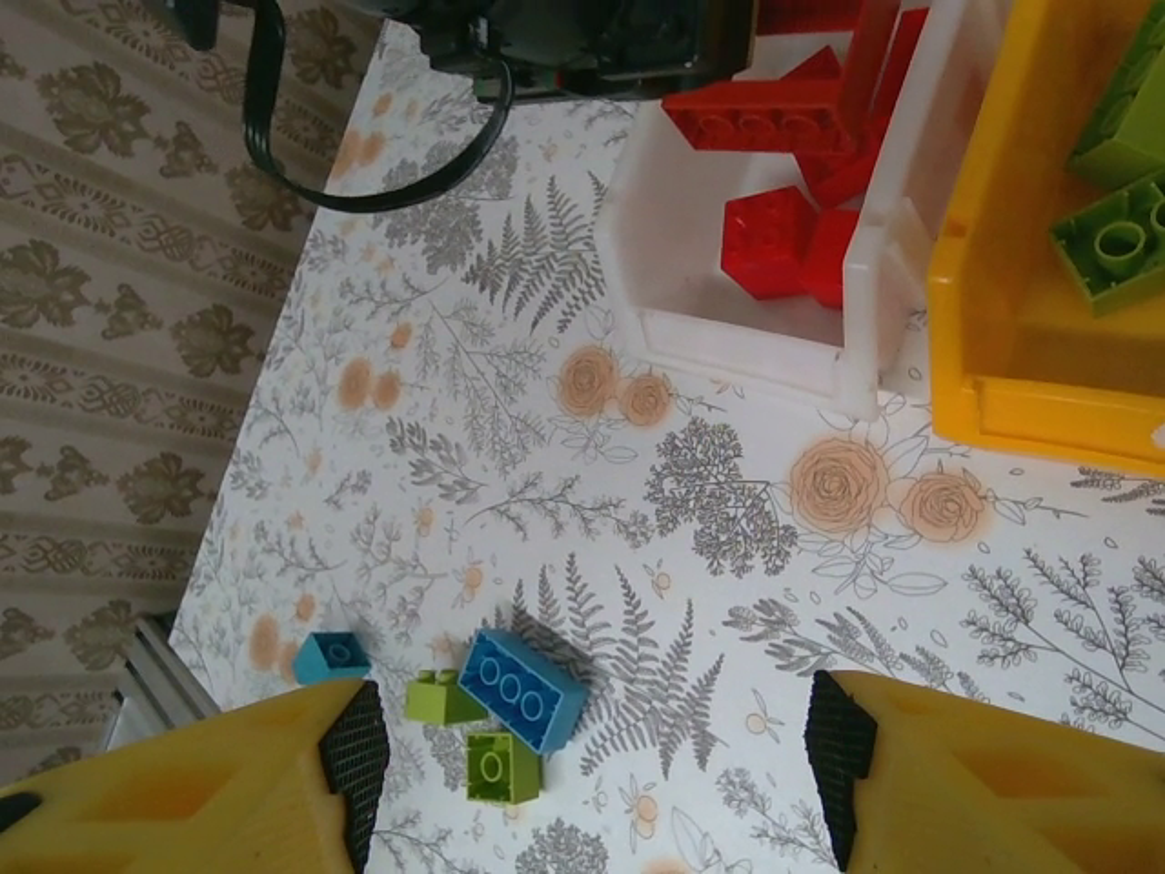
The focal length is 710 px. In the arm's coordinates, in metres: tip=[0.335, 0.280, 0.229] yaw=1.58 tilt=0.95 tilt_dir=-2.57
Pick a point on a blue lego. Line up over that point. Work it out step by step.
Blue lego: at (536, 700)
Where the gripper would land: (948, 677)
Gap right in the picture: about -0.183 m
Gap up in the picture: about -0.006 m
Picture right, in the arm's axes = (cos(yaw), sin(yaw)) = (cos(1.58), sin(1.58)) = (-0.009, 1.000)
Picture up, in the arm's axes = (-sin(yaw), cos(yaw)) = (-1.000, -0.009)
Move = gap right * picture right + gap up * picture up = -0.183 * (-0.009, 1.000) + (-0.006) * (-1.000, -0.009) = (0.008, -0.183) m
New position = tip + move = (0.335, 0.280) + (0.008, -0.183) = (0.343, 0.097) m
Distance to move = sqrt(0.008^2 + (-0.183)^2) = 0.183 m
Lined up already (within 0.02 m)? 0.183 >= 0.02, so no
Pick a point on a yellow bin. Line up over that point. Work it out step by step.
Yellow bin: at (1033, 335)
Where the gripper would land: (948, 677)
Gap right in the picture: about 0.050 m
Gap up in the picture: about 0.118 m
Picture right, in the arm's axes = (cos(yaw), sin(yaw)) = (cos(1.58), sin(1.58)) = (-0.009, 1.000)
Picture up, in the arm's axes = (-sin(yaw), cos(yaw)) = (-1.000, -0.009)
Move = gap right * picture right + gap up * picture up = 0.050 * (-0.009, 1.000) + 0.118 * (-1.000, -0.009) = (-0.118, 0.049) m
New position = tip + move = (0.335, 0.280) + (-0.118, 0.049) = (0.217, 0.329) m
Distance to move = sqrt((-0.118)^2 + 0.049^2) = 0.128 m
Lined up already (within 0.02 m)? 0.128 >= 0.02, so no
